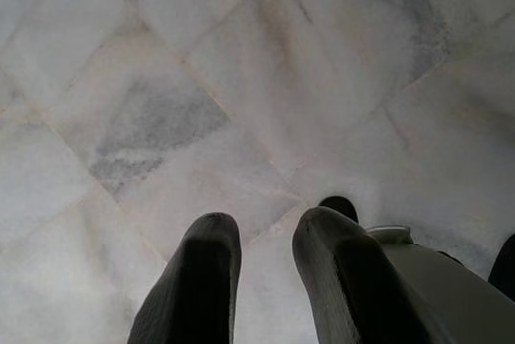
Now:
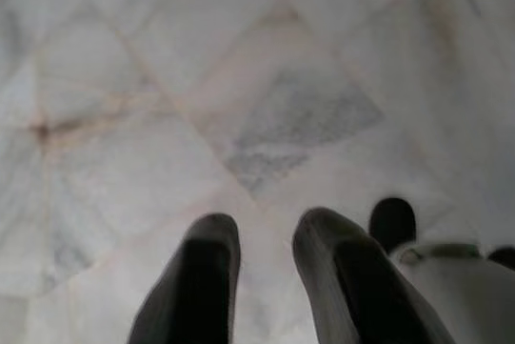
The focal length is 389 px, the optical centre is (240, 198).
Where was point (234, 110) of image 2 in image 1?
[95, 118]
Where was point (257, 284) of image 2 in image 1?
[124, 282]
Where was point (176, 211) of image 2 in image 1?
[48, 216]
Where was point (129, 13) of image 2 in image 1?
out of view
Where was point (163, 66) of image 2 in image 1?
[29, 79]
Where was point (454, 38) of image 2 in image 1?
[289, 43]
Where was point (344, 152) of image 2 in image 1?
[195, 155]
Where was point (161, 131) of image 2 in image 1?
[31, 142]
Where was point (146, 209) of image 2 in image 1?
[21, 215]
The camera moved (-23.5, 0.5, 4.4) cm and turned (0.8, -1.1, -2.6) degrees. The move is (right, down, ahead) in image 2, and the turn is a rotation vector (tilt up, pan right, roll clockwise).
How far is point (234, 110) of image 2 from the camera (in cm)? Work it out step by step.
Match in image 1: (95, 118)
Lens distortion: small
Without the rotation = (95, 118) rotated by (-0.8, 1.1, 2.6) degrees = (107, 118)
Parallax in x = 107 − 234 = -127 px
Pixels from centre = 107 − 240 = -133 px
Depth = (focal length × move right − pixels from centre × move ahead) ÷ parallax = (389 × (-23.5) − (-133) × 4.4) ÷ (-127) = (-9141.5 − (-585.2)) ÷ (-127) = -8556.3 ÷ (-127) = 67.4 cm
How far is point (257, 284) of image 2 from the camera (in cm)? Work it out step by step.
Match in image 1: (124, 282)
Lens distortion: small
Without the rotation = (124, 282) rotated by (-0.8, 1.1, 2.6) degrees = (128, 282)
Parallax in x = 128 − 257 = -129 px
Pixels from centre = 128 − 240 = -112 px
Depth = (focal length × move right − pixels from centre × move ahead) ÷ parallax = (389 × (-23.5) − (-112) × 4.4) ÷ (-129) = (-9141.5 − (-492.8)) ÷ (-129) = -8648.7 ÷ (-129) = 67.0 cm
